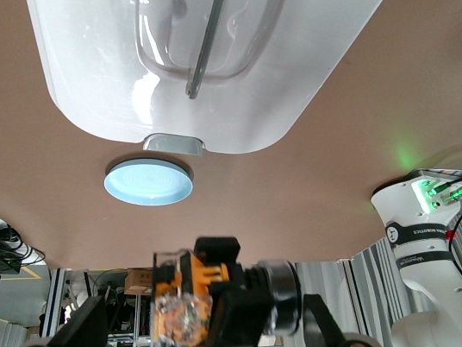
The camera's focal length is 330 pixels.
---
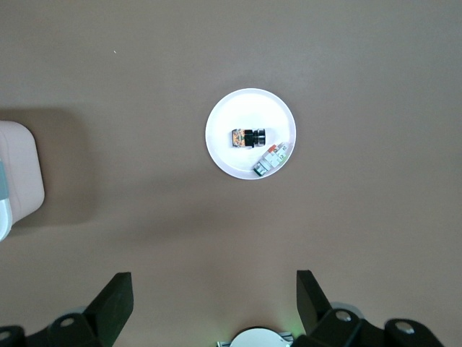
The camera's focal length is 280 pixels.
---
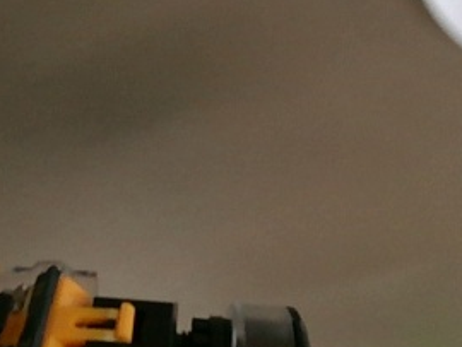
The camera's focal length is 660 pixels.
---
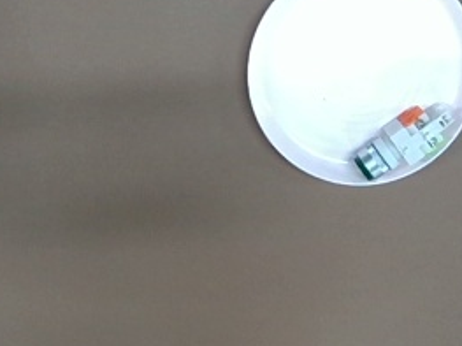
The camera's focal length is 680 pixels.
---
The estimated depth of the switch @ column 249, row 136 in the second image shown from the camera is 56.1 cm.
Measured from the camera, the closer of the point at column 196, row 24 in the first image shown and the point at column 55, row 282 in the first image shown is the point at column 196, row 24 in the first image shown.
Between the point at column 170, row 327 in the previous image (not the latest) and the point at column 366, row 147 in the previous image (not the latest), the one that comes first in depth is the point at column 170, row 327 in the previous image (not the latest).
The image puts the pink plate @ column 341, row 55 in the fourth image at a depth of 55.3 cm.
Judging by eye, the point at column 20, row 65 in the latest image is 56.9 cm from the camera.
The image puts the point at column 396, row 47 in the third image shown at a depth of 28.9 cm.
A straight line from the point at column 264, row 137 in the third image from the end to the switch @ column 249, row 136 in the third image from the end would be 2.9 cm long.
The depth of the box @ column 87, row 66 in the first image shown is 26.3 cm.
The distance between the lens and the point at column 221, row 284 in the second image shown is 65.2 cm.
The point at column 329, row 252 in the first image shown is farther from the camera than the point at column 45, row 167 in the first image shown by 63.2 cm.
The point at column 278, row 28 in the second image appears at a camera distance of 54.6 cm.
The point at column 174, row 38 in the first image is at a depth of 25.0 cm.
